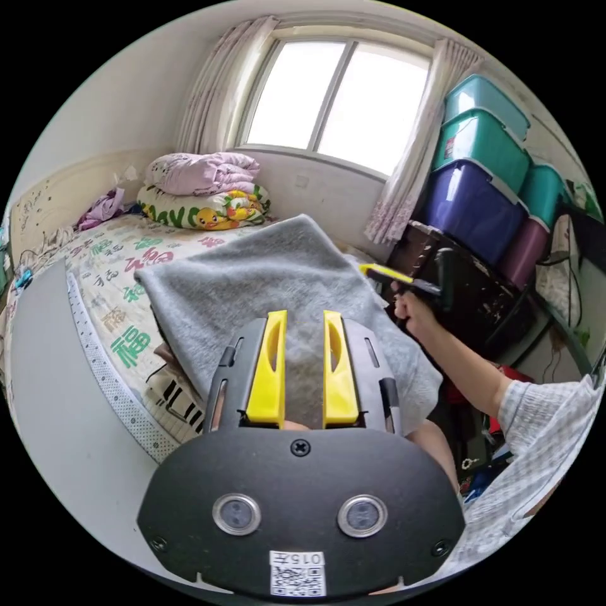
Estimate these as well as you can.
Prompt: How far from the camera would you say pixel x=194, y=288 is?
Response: 212 mm or so.

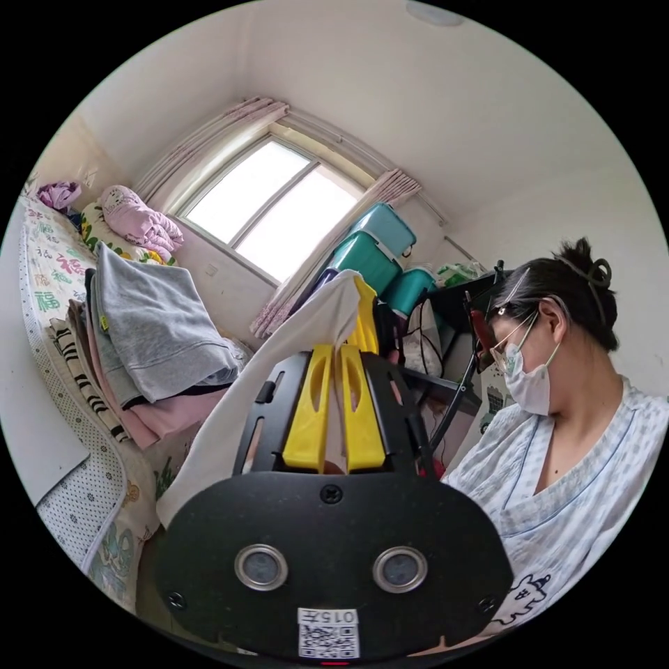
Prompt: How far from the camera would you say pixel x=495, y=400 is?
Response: 521 mm or so.

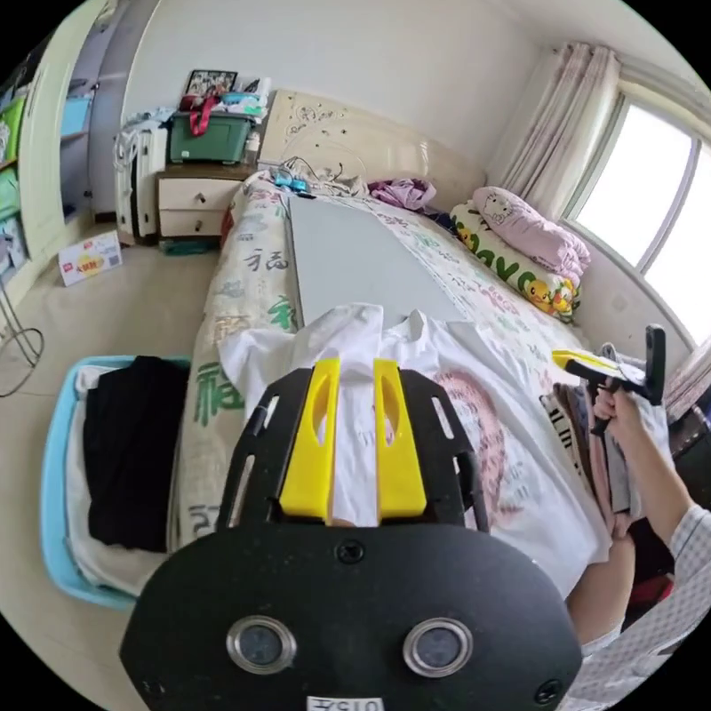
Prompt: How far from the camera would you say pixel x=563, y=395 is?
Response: 504 mm or so.

